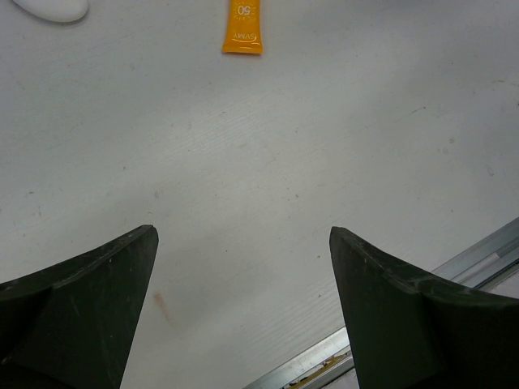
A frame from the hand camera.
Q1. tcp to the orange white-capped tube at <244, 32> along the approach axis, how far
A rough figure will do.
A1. That'd be 11 in.

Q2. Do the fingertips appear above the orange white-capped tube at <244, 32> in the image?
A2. No.

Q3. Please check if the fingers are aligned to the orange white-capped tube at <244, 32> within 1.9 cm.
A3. no

